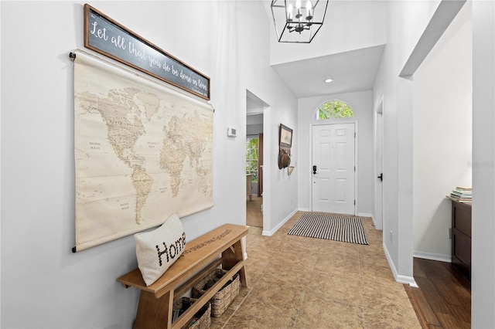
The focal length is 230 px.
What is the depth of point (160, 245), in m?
1.25
